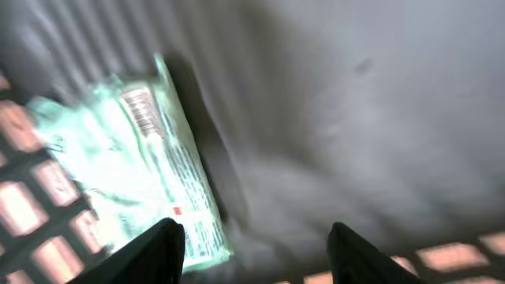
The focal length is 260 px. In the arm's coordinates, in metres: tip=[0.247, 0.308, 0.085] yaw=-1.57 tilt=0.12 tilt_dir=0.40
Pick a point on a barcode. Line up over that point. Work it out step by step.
Barcode: pixel (140, 113)
Going straight down, the gripper lands at: (257, 164)
Offset right in the picture ≈ -0.059 m
Offset up in the picture ≈ 0.034 m
Picture right, in the arm's axes = (cos(yaw), sin(yaw)) = (cos(-1.57), sin(-1.57)) = (0.001, -1.000)
Picture up, in the arm's axes = (-sin(yaw), cos(yaw)) = (1.000, 0.001)
Move = offset right × picture right + offset up × picture up = -0.059 × (0.001, -1.000) + 0.034 × (1.000, 0.001) = (0.034, 0.059) m
Goal = tip + move = (0.247, 0.308) + (0.034, 0.059) = (0.281, 0.367) m
Distance to move = √(0.034² + 0.059²) = 0.068 m
Lined up before the move (within 0.02 m)? 0.068 ≥ 0.02, so no
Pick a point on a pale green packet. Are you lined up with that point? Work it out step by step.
Pale green packet: pixel (134, 181)
Going straight down, the gripper lands at: (257, 164)
Offset right in the picture ≈ -0.067 m
Offset up in the picture ≈ -0.004 m
Picture right, in the arm's axes = (cos(yaw), sin(yaw)) = (cos(-1.57), sin(-1.57)) = (0.001, -1.000)
Picture up, in the arm's axes = (-sin(yaw), cos(yaw)) = (1.000, 0.001)
Move = offset right × picture right + offset up × picture up = -0.067 × (0.001, -1.000) + (-0.004) × (1.000, 0.001) = (-0.004, 0.067) m
Goal = tip + move = (0.247, 0.308) + (-0.004, 0.067) = (0.243, 0.375) m
Distance to move = √((-0.004)² + 0.067²) = 0.067 m
Lined up (within 0.02 m)? 0.067 ≥ 0.02, so no
